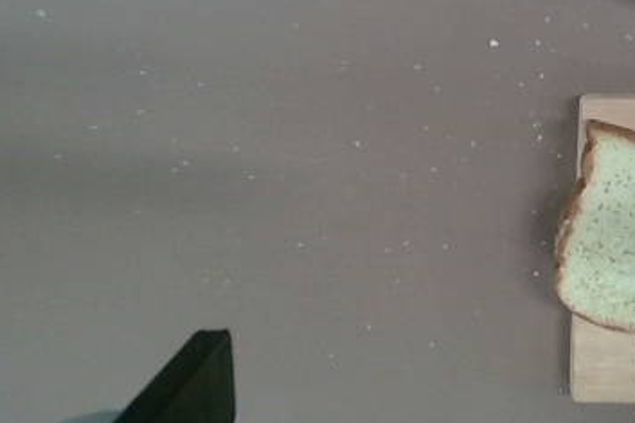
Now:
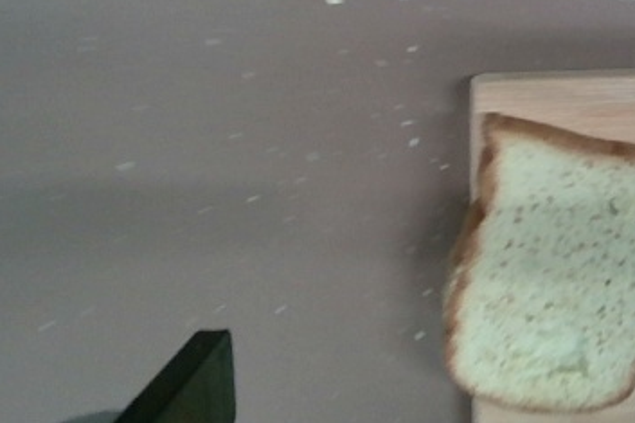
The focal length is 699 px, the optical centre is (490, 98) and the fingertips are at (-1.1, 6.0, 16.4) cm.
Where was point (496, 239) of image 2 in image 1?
[592, 202]
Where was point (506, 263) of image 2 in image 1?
[598, 220]
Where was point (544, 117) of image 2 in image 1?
[627, 124]
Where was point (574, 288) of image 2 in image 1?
out of view
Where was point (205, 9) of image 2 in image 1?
[414, 47]
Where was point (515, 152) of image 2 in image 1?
[606, 144]
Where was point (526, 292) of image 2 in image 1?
[611, 241]
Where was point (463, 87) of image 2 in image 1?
[574, 102]
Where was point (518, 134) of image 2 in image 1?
[609, 133]
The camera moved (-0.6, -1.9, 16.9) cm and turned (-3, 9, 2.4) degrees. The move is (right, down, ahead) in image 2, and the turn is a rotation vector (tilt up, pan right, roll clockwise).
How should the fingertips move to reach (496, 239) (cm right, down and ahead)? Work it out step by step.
Match in image 1: (592, 202)
Lens distortion: small
With the camera's turn undone = (592, 202) rotated by (3, -9, -2.4) degrees = (485, 162)
Parallax in y = 162 − 239 = -77 px
Pixels from centre = 162 − 98 = 64 px
Depth = (focal length × move down − pixels from centre × move ahead) ÷ parallax = (699 × (-1.9) − 64 × 16.9) ÷ (-77) = (-1328.1 − 1081.6) ÷ (-77) = -2409.7 ÷ (-77) = 31.3 cm
Right of the camera = (x − centre x) × depth ÷ focal length = (496 − 490) × 31.3 ÷ 699 = 0.3 cm
Down from the camera = (y − centre y) × depth ÷ focal length = (239 − 98) × 31.3 ÷ 699 = 6.3 cm
From the fingertips = (right, down, depth) − fingertips = (0.3, 6.3, 31.3) − (-1.1, 6.0, 16.4) = (1.4, 0.3, 14.9) cm
Between the fingers? no
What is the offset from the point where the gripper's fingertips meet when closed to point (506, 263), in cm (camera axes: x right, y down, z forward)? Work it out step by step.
Match in image 1: (598, 220)
Lens distortion: small
With the camera's turn undone = (598, 220) rotated by (3, -9, -2.4) degrees = (491, 179)
Parallax in y = 179 − 263 = -84 px
Pixels from centre = 179 − 98 = 81 px
Depth = (focal length × move down − pixels from centre × move ahead) ÷ parallax = (699 × (-1.9) − 81 × 16.9) ÷ (-84) = (-1328.1 − 1368.9) ÷ (-84) = -2697 ÷ (-84) = 32.1 cm
Right of the camera = (x − centre x) × depth ÷ focal length = (506 − 490) × 32.1 ÷ 699 = 0.7 cm
Down from the camera = (y − centre y) × depth ÷ focal length = (263 − 98) × 32.1 ÷ 699 = 7.6 cm
From the fingertips = (right, down, depth) − fingertips = (0.7, 7.6, 32.1) − (-1.1, 6.0, 16.4) = (1.8, 1.6, 15.7) cm
Between the fingers? no
